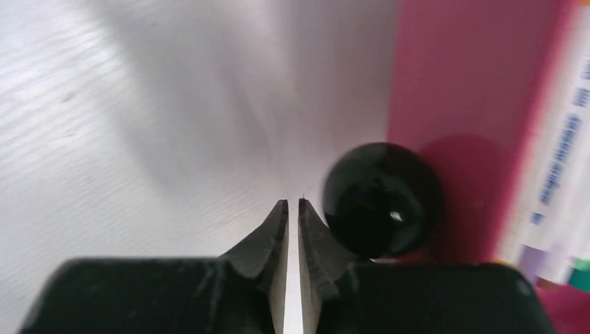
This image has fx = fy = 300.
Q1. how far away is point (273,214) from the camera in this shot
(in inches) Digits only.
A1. 4.6

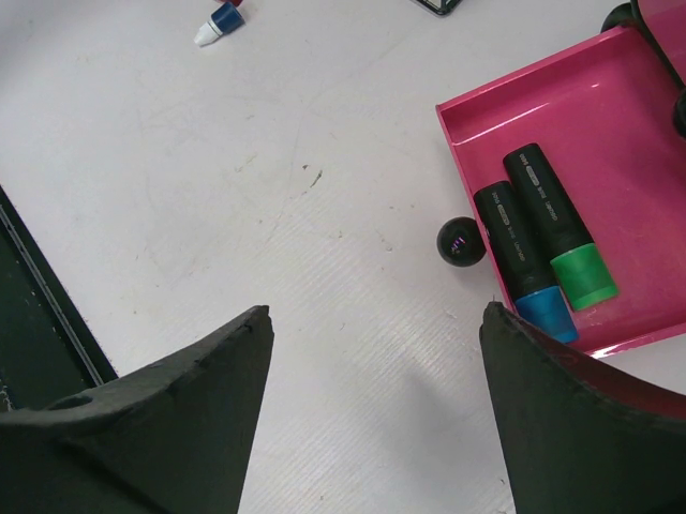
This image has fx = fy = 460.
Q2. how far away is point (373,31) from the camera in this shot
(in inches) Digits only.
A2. 16.6

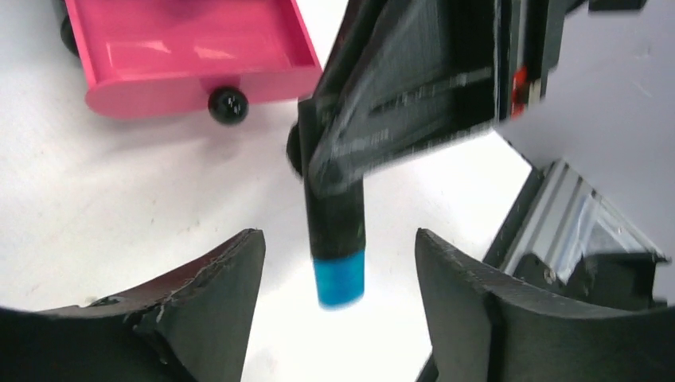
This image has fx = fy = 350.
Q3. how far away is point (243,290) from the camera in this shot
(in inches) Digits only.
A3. 4.7

